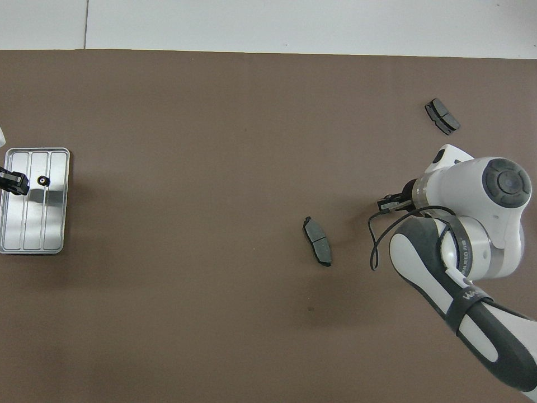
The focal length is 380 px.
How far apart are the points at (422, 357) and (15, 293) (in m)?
0.901
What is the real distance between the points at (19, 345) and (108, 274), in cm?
23.2
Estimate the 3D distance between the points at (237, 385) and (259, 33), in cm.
81.7
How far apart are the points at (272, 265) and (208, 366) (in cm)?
25.6
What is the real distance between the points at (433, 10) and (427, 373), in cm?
86.3
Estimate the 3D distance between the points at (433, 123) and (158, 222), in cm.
68.2
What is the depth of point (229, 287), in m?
0.856
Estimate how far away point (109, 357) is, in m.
0.828
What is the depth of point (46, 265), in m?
0.851
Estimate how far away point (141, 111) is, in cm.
90.6
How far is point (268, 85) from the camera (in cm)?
92.4
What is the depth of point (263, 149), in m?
0.895
